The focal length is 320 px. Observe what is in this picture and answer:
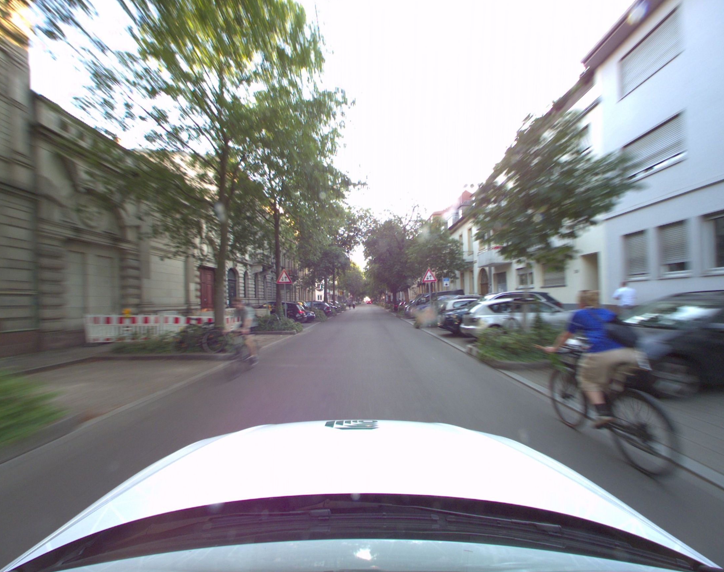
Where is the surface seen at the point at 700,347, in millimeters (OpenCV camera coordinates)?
(4758, 867, 4717)

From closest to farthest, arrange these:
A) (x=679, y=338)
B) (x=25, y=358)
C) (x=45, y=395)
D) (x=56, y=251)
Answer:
(x=45, y=395)
(x=679, y=338)
(x=25, y=358)
(x=56, y=251)

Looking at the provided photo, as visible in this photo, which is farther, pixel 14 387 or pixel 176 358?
pixel 176 358

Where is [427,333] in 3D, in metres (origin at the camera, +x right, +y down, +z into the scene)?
(3.07, 2.24, 15.12)

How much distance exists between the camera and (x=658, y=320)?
6.42 metres

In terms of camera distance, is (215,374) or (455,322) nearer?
(215,374)

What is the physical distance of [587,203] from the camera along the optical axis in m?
8.18

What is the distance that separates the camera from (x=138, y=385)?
6.11 m

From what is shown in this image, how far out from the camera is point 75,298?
11168mm

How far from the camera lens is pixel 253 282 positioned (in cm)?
2866

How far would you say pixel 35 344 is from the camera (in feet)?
30.5

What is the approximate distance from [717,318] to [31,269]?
656 inches

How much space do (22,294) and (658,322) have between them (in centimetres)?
1532

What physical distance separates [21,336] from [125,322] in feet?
8.53

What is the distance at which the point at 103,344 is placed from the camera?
11.0 meters

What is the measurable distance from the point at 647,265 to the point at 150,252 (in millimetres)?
20069

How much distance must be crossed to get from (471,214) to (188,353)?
28.8 ft

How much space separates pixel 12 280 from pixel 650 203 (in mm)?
20011

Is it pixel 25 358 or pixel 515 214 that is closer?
pixel 515 214

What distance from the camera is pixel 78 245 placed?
1134 centimetres

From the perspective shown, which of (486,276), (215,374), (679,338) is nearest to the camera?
(679,338)

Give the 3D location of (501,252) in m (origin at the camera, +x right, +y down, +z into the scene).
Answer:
(3.35, -0.78, 7.96)

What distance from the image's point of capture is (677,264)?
12.9 meters
